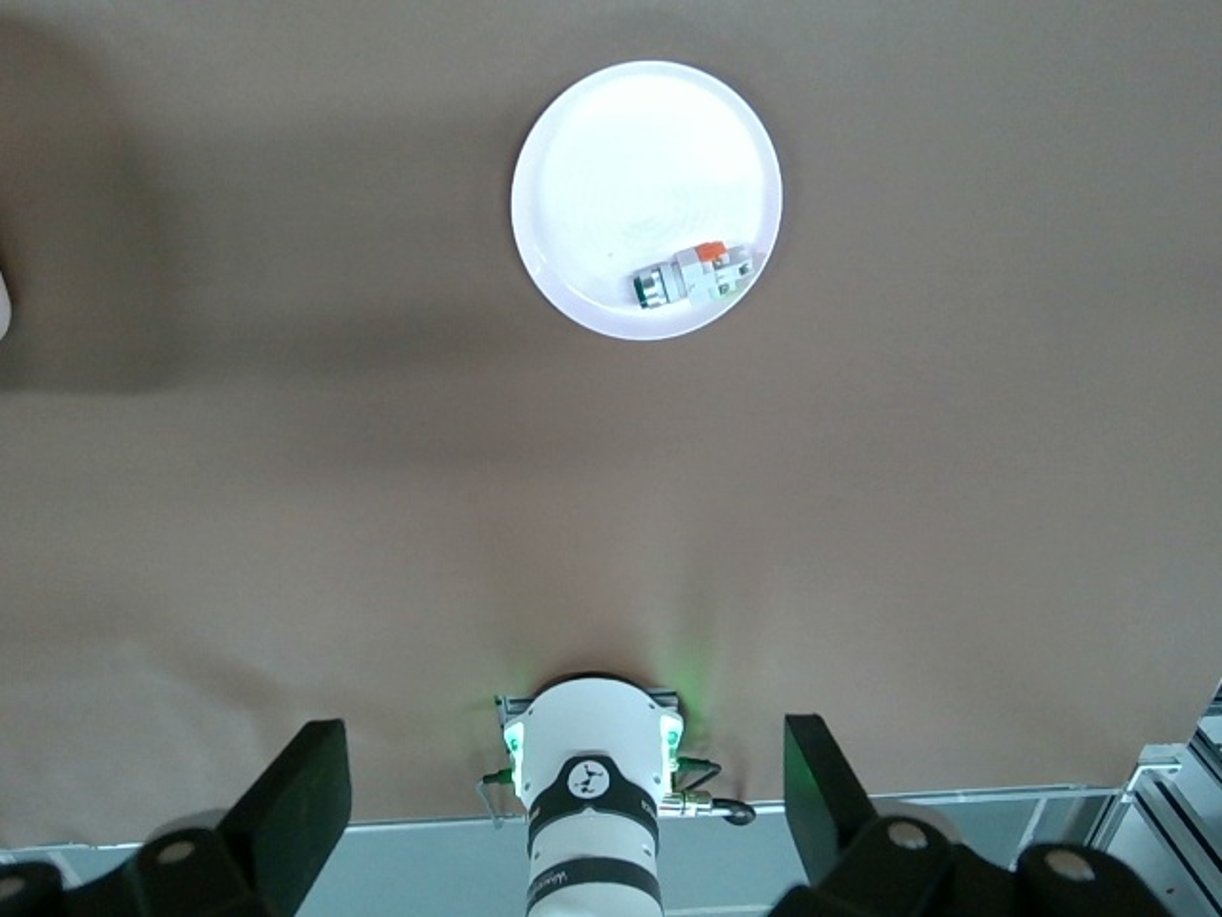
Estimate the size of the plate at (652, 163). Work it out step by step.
Real size ≈ 18.2 cm
Edges: (647, 62), (647, 339)
Size in pixels = 339 - 62 = 277 px
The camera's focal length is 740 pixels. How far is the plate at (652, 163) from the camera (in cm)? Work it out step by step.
Depth = focal length * real size / size in pixels = 740 * 18.2 / 277 = 48.6 cm
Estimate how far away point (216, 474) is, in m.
0.617
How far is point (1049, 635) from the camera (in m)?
0.739
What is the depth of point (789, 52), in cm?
47.2
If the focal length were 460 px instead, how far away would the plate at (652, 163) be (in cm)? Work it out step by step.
Depth = focal length * real size / size in pixels = 460 * 18.2 / 277 = 30.2 cm
